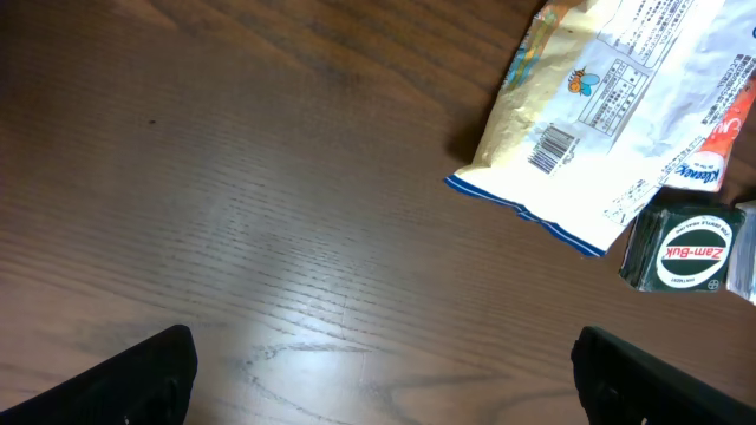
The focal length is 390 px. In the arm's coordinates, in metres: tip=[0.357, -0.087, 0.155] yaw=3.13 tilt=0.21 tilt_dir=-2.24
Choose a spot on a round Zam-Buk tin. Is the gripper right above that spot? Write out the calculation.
Round Zam-Buk tin: pixel (693, 247)
Going straight down, the gripper lands at: (347, 193)
Gap right in the image ≈ 0.235 m
Gap up in the image ≈ -0.035 m
Image right, in the arm's axes = (cos(yaw), sin(yaw)) = (cos(3.13), sin(3.13)) = (-1.000, 0.012)
Image up, in the arm's axes = (-sin(yaw), cos(yaw)) = (-0.012, -1.000)
Move = gap right * image right + gap up * image up = 0.235 * (-1.000, 0.012) + (-0.035) * (-0.012, -1.000) = (-0.235, 0.038) m
New position = tip + move = (0.357, -0.087) + (-0.235, 0.038) = (0.122, -0.049) m
Distance to move = sqrt((-0.235)^2 + 0.038^2) = 0.238 m
Lined up (within 0.02 m)? 0.238 >= 0.02, so no
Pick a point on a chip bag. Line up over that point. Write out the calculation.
Chip bag: pixel (614, 106)
Going straight down, the gripper lands at: (347, 193)
Gap right in the image ≈ 0.143 m
Gap up in the image ≈ 0.057 m
Image right, in the arm's axes = (cos(yaw), sin(yaw)) = (cos(3.13), sin(3.13)) = (-1.000, 0.012)
Image up, in the arm's axes = (-sin(yaw), cos(yaw)) = (-0.012, -1.000)
Move = gap right * image right + gap up * image up = 0.143 * (-1.000, 0.012) + 0.057 * (-0.012, -1.000) = (-0.144, -0.055) m
New position = tip + move = (0.357, -0.087) + (-0.144, -0.055) = (0.213, -0.142) m
Distance to move = sqrt((-0.144)^2 + (-0.055)^2) = 0.154 m
Lined up to begin with (within 0.02 m)? 0.154 >= 0.02, so no
